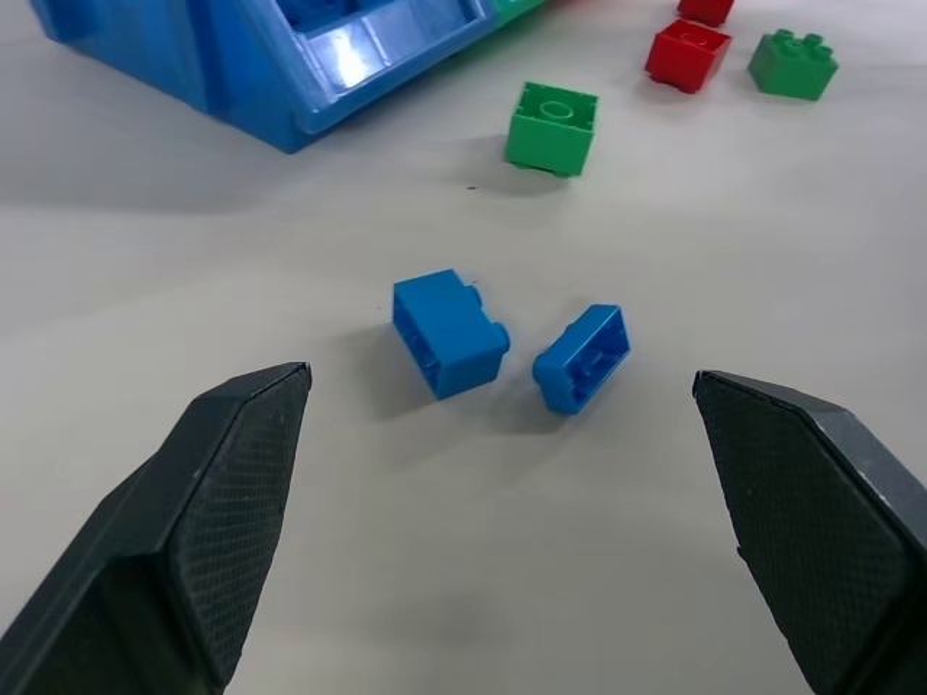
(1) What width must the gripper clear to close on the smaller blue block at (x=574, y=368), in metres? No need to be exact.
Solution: It's about 0.02 m across.
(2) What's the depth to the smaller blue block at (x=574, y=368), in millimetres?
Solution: 157 mm.
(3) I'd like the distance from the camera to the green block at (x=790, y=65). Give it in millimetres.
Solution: Roughly 295 mm.
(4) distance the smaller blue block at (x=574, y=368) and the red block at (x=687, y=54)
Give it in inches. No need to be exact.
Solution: Looks like 9 in.
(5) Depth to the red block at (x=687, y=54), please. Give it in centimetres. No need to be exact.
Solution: 29 cm.
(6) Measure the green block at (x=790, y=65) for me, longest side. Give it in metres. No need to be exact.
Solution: That's around 0.04 m.
